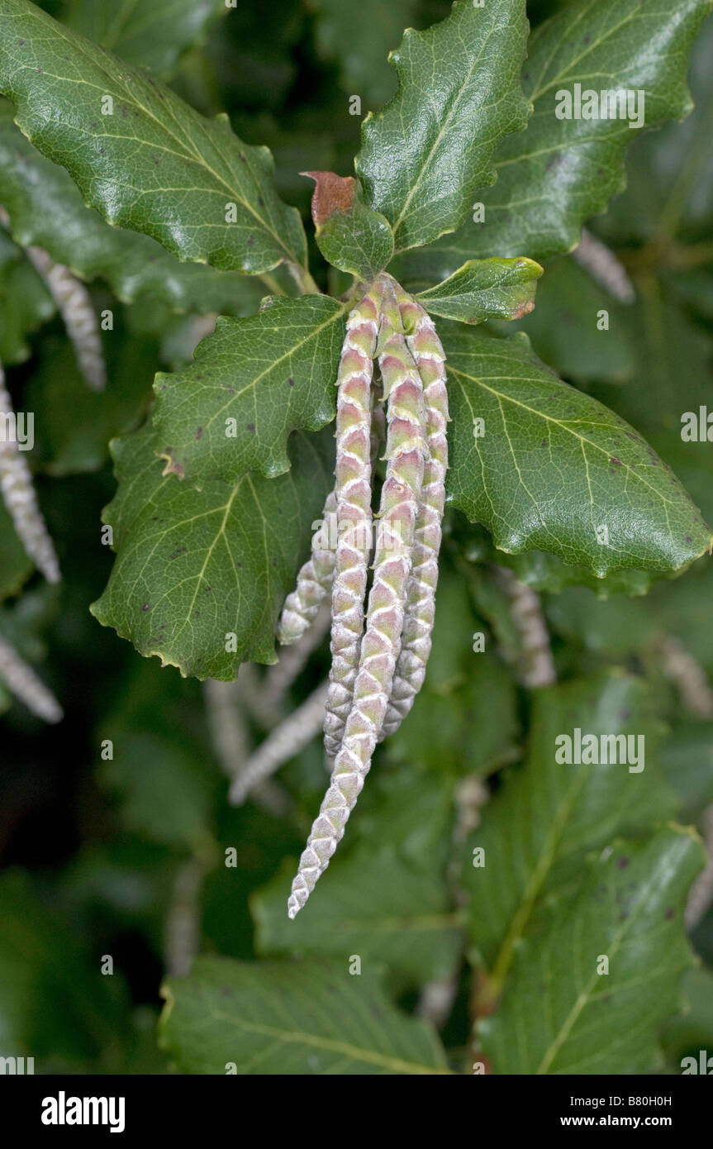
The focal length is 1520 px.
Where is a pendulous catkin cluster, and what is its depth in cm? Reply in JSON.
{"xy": [397, 550], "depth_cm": 27.5}
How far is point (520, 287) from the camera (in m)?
0.297
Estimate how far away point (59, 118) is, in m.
0.290
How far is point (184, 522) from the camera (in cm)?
31.0
